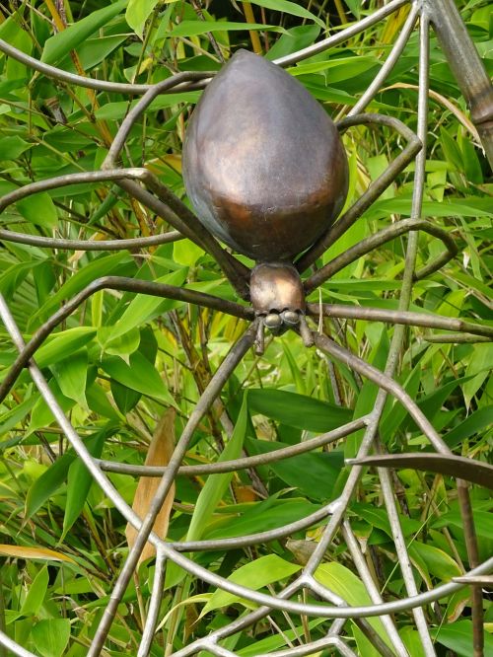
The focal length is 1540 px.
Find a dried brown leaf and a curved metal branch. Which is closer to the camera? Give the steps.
Dried brown leaf: at (151, 485), depth ≈ 186.9 cm
Curved metal branch: at (243, 461), depth ≈ 143.5 cm
Depths: 143.5 < 186.9
Closer: curved metal branch
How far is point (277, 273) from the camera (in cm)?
137.3
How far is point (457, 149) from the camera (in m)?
2.460
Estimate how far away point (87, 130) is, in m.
2.231
